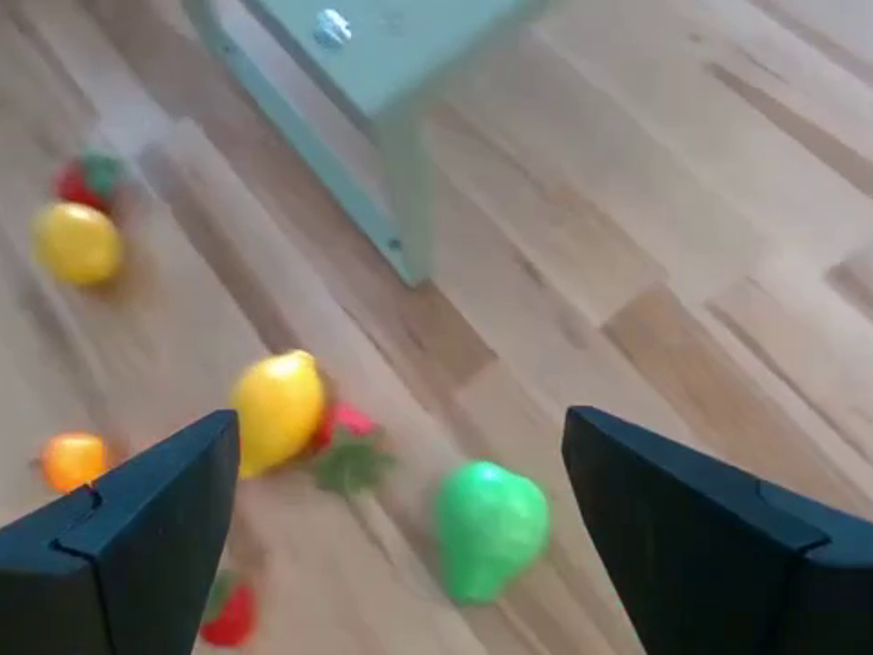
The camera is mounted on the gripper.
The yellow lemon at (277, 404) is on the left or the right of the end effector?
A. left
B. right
A. left
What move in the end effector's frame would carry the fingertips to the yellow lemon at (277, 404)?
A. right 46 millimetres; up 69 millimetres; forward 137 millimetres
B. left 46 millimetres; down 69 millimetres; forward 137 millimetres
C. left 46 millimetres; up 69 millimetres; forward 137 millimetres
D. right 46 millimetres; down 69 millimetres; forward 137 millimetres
B. left 46 millimetres; down 69 millimetres; forward 137 millimetres
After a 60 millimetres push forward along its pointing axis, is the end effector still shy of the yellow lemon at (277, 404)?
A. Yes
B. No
A. Yes
